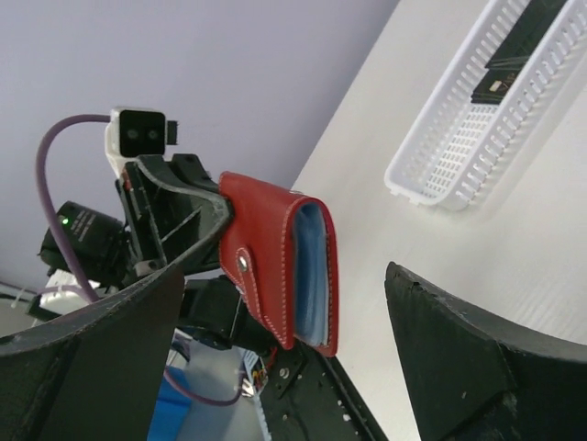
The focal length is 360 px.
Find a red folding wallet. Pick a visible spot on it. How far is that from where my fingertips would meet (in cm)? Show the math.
Where the fingertips would meet: pixel (284, 272), depth ≈ 14.9 cm
Red folding wallet: pixel (258, 248), depth ≈ 18.7 cm
Ahead = object depth - fingertip depth = 18.7 - 14.9 = 3.8 cm
Right of the fingertips ≈ -1.5 cm
Down from the fingertips ≈ -0.7 cm
Distance = √(ahead² + right² + down²) = √(3.8² + (-1.5)² + (-0.7)²) = 4.1 cm
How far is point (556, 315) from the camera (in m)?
0.25
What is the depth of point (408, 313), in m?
0.12
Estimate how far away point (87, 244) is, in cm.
31.8
